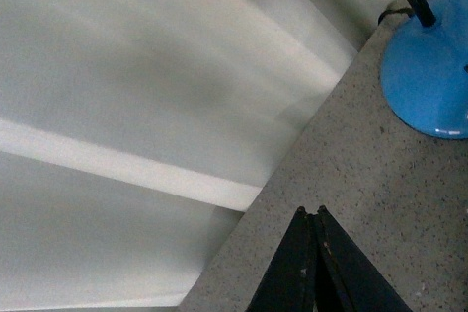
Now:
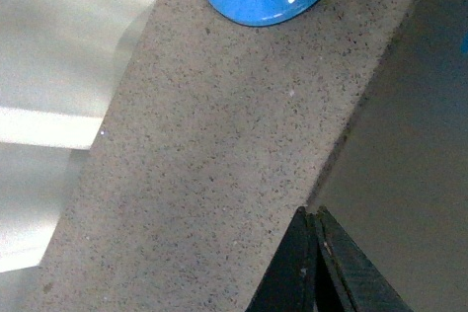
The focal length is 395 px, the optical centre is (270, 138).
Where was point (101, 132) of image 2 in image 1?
[258, 200]
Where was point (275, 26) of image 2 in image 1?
[457, 141]
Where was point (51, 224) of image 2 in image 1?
[196, 273]
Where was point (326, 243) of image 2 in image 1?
on the gripper
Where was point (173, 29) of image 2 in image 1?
[345, 121]
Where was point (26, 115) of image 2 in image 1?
[210, 180]
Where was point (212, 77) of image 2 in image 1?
[381, 175]
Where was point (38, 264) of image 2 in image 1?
[176, 306]
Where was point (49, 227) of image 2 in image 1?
[194, 276]
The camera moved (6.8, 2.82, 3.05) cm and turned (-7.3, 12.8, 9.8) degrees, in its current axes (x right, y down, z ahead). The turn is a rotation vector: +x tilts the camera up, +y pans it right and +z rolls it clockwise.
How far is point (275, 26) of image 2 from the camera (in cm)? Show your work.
In image 1: (457, 141)
Lens distortion: small
With the camera's turn undone = (457, 141) rotated by (7.3, -12.8, -9.8) degrees = (353, 69)
Shift in x = 353 - 275 = 78 px
Pixels from centre = 353 - 270 = 83 px
Depth = (focal length * move right - pixels from centre * move ahead) / shift = (395 * 6.8 - 83 * 3.05) / 78 = (2686 - 253.15) / 78 = 2432.85 / 78 = 31.2 cm
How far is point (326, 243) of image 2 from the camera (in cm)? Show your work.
In image 1: it moves with the camera, so can't triangulate
Depth: about 8.3 cm
